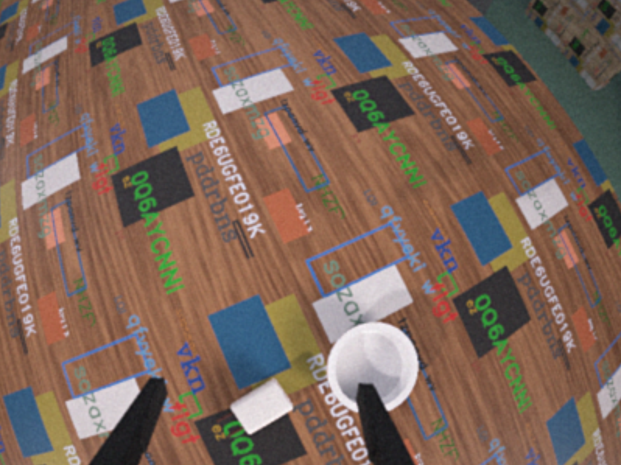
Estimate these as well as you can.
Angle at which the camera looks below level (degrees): 71
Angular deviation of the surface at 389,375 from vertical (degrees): 89
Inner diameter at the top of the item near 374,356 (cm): 5
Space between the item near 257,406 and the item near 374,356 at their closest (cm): 3
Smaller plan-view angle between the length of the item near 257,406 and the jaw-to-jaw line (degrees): 34
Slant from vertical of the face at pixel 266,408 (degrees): 90
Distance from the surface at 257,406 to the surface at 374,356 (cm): 9
